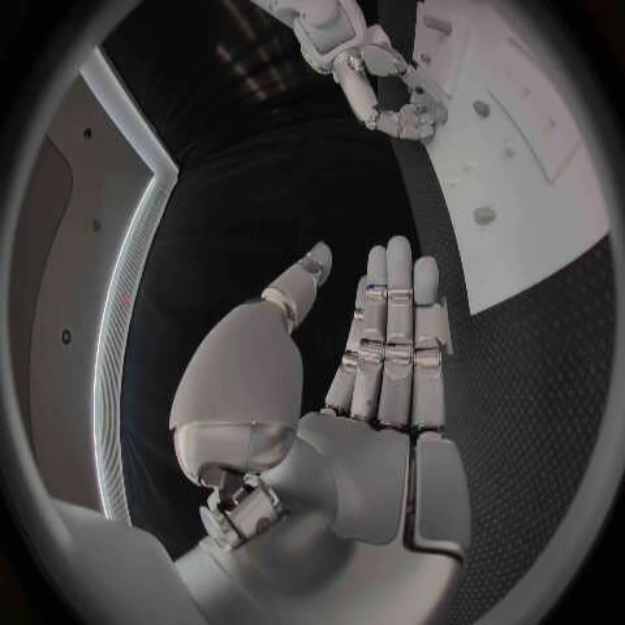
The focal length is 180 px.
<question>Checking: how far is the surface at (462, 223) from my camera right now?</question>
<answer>It's 0.193 m away.</answer>
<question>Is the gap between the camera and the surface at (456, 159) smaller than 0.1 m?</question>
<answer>no</answer>
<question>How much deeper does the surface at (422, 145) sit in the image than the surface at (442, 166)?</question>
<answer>Estimated 0.053 m.</answer>
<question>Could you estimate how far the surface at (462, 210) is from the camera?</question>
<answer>Around 0.187 m.</answer>
